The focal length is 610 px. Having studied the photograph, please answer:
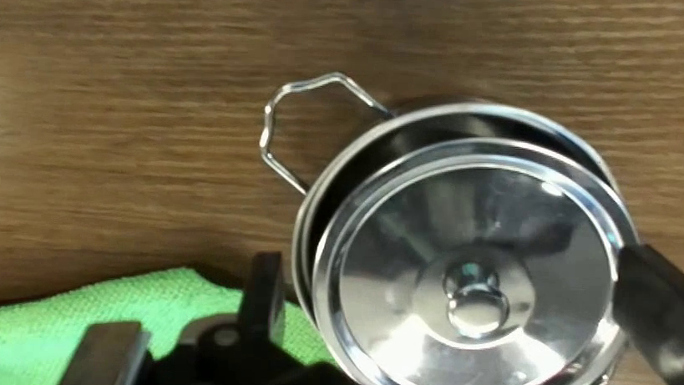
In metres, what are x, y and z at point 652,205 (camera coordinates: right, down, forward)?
(0.109, 0.005, 0.213)

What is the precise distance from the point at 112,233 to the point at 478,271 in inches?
5.39

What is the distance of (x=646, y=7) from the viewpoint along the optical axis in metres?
0.188

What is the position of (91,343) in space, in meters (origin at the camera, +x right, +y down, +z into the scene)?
(-0.043, 0.026, 0.106)

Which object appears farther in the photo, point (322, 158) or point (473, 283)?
point (322, 158)

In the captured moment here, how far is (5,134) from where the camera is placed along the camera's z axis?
0.215m

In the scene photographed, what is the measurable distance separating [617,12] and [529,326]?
0.328ft

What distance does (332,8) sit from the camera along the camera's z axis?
0.192 m

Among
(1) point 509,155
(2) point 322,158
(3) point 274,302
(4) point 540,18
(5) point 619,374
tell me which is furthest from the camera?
(5) point 619,374

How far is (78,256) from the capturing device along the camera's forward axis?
0.235 m

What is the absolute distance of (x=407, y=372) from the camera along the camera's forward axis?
0.610 feet

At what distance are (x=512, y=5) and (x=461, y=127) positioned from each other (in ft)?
0.160

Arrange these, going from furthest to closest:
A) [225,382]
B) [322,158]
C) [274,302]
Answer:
[322,158], [274,302], [225,382]

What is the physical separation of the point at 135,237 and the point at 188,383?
0.130m

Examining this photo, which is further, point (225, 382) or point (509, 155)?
point (509, 155)

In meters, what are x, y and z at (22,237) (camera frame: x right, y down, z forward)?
(-0.120, 0.017, 0.232)

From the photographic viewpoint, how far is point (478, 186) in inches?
6.51

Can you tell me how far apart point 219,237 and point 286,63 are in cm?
7.1

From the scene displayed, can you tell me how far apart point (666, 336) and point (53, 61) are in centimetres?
19.6

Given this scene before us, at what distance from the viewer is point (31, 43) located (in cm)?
20.2

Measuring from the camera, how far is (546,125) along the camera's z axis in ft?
0.565

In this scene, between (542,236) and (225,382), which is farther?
(542,236)

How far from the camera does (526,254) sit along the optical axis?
0.563 ft
